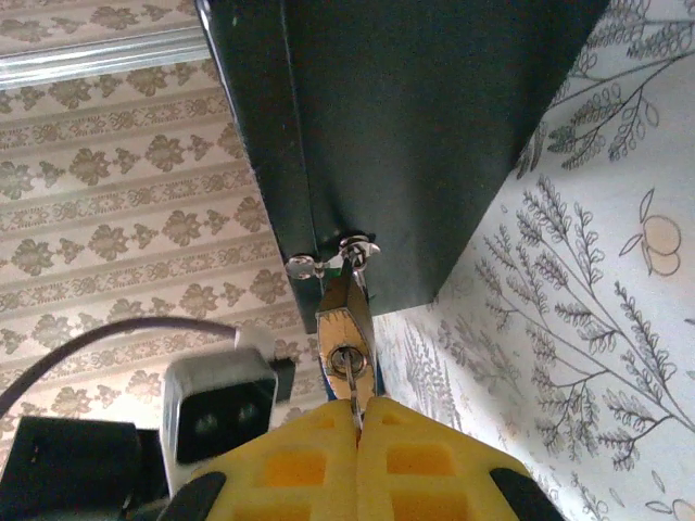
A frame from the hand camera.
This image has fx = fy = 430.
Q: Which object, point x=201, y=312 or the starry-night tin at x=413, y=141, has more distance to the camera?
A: Point x=201, y=312.
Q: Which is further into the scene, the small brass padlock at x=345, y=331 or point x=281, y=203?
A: Point x=281, y=203.
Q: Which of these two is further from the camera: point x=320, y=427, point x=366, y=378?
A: Point x=366, y=378.
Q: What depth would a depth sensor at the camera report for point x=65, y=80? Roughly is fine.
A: Roughly 30 inches.
